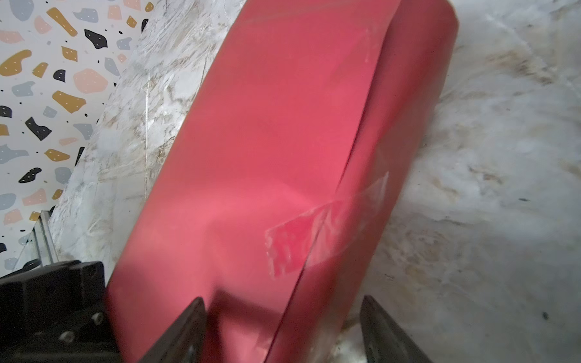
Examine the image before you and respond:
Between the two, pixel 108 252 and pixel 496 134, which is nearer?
pixel 496 134

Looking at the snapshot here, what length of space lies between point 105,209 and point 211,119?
0.340 m

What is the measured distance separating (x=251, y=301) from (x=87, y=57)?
2.281 ft

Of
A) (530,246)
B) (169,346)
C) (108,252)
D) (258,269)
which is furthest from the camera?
(108,252)

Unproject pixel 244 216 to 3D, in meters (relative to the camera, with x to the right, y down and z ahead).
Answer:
(-0.021, 0.015, 0.098)

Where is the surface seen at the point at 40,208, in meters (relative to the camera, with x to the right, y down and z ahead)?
(-0.604, 0.062, 0.503)

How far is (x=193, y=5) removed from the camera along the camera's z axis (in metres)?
0.401

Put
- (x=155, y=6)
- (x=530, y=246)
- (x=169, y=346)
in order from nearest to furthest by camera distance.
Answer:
(x=169, y=346)
(x=530, y=246)
(x=155, y=6)

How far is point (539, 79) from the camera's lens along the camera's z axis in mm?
126

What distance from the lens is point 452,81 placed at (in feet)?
0.483

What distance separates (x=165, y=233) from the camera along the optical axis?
124 mm

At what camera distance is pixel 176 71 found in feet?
1.169

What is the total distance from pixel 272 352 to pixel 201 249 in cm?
5.4

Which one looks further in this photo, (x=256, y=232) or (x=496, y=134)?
(x=496, y=134)

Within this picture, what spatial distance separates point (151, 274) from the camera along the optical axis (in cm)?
12.0

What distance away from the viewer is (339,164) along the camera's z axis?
0.084 m

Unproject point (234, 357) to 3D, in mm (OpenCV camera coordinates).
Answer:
(-21, 63, 82)

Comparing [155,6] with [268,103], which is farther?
[155,6]

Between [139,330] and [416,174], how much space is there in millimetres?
182

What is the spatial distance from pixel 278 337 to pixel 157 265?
0.273ft

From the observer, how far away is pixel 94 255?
31.8 centimetres

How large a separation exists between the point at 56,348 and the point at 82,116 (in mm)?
612

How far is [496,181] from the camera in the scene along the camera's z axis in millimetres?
122
